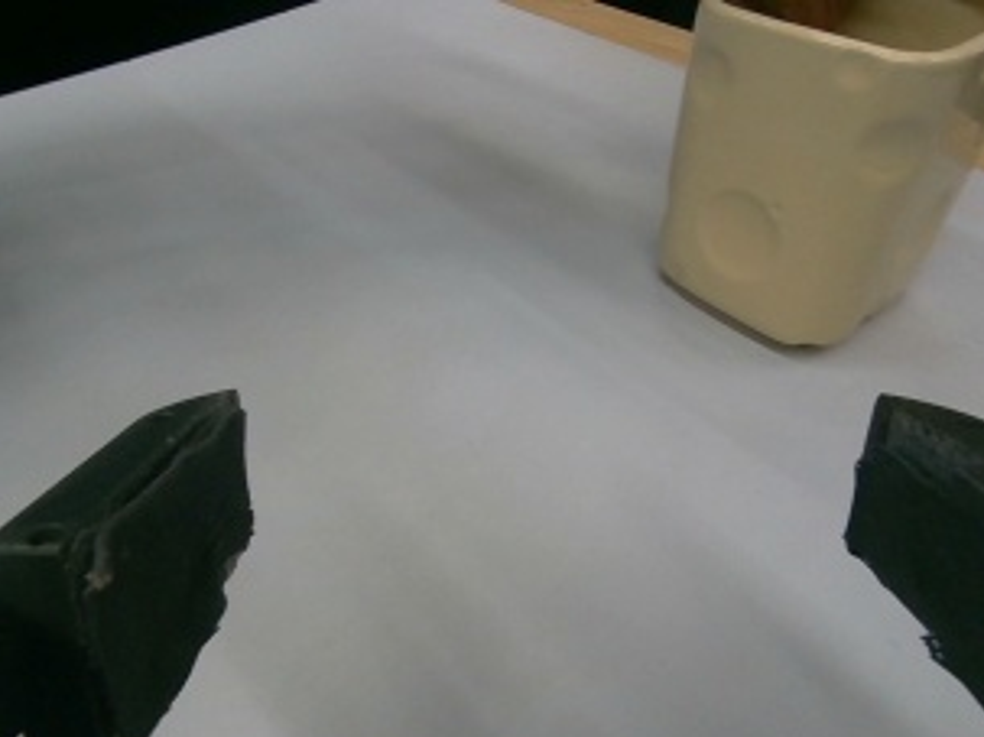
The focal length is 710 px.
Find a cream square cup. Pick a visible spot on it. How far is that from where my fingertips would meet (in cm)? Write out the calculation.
Where the fingertips would meet: at (532, 430), depth ≈ 11.2 cm
Cream square cup: at (832, 121), depth ≈ 19.8 cm
Ahead = object depth - fingertip depth = 19.8 - 11.2 = 8.6 cm
Right of the fingertips ≈ 9.2 cm
Down from the fingertips ≈ -8.2 cm
Total distance = √(ahead² + right² + down²) = √(8.6² + 9.2² + (-8.2)²) = 15.0 cm
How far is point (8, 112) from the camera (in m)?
0.43
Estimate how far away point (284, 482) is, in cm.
23.1
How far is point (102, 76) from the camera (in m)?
0.47
